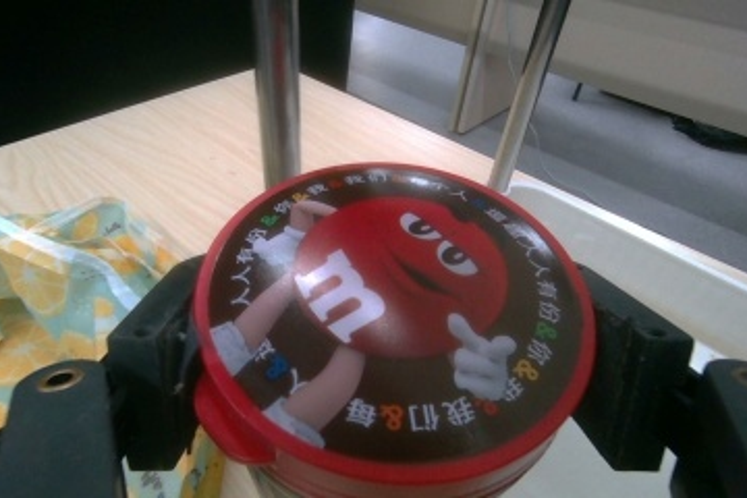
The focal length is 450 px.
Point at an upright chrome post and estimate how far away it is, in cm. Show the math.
Position in the image: (277, 88)
Edge pixels: (258, 93), (299, 92)
Span in the image = sqrt((299 - 258)^2 + (93 - 92)^2) = 41 px
Physical span ≈ 1.1 cm
Depth = focal length * physical span / span in the image = 450 * 1.1 / 41 = 12.1 cm
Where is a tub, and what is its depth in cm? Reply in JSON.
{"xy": [393, 320], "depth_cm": 7.3}
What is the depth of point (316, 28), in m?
1.368
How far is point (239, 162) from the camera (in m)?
0.426
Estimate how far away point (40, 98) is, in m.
0.998
